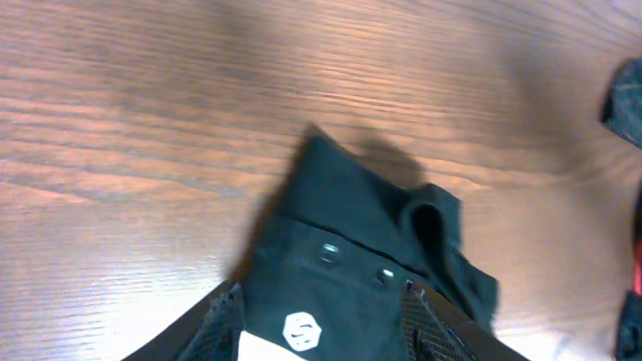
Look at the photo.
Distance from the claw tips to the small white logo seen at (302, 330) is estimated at 14 centimeters.
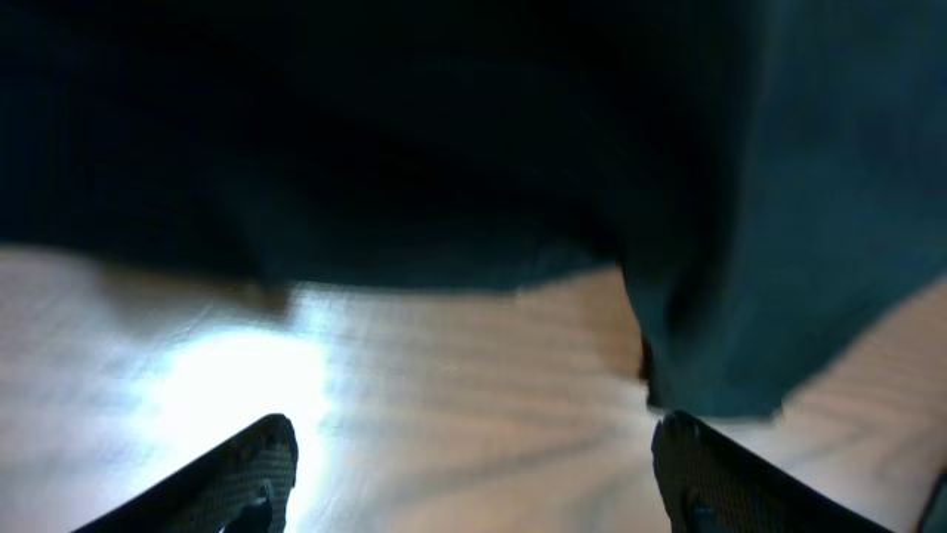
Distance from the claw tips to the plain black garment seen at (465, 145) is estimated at 6 centimeters.
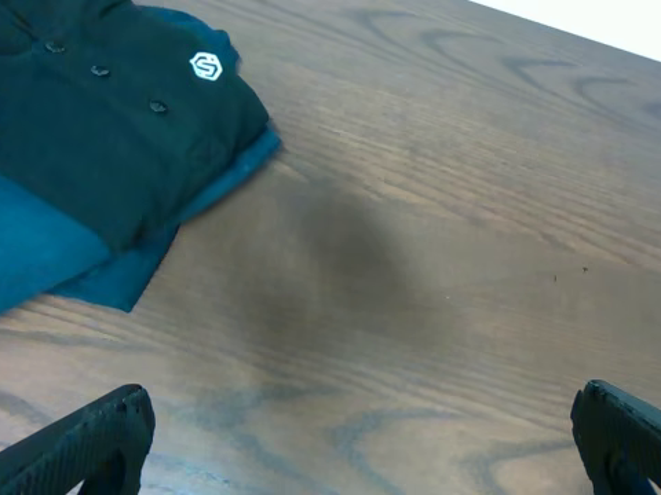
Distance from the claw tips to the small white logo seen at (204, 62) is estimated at 31 centimeters.
